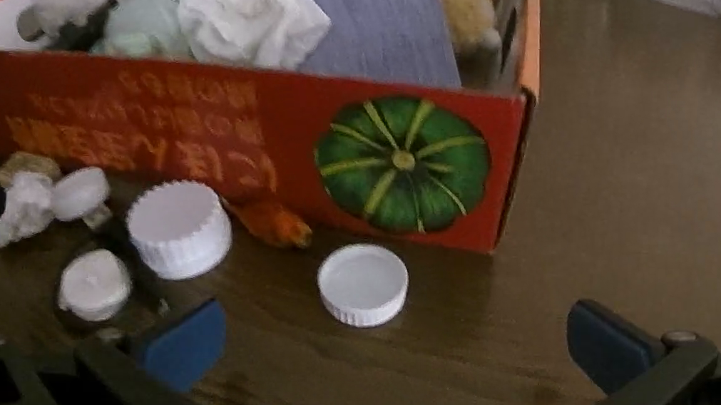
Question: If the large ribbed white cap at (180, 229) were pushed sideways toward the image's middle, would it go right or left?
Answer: Right

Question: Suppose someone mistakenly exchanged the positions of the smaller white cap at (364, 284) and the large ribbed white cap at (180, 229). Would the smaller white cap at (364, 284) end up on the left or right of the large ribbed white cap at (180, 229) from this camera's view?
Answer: Left

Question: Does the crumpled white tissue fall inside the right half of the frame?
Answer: No

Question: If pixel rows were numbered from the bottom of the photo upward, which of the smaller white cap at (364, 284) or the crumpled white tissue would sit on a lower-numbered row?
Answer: The smaller white cap

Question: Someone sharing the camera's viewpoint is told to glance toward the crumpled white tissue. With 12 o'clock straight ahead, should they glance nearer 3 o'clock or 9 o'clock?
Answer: 9 o'clock

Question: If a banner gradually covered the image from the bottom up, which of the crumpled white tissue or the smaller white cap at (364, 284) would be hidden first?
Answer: The smaller white cap

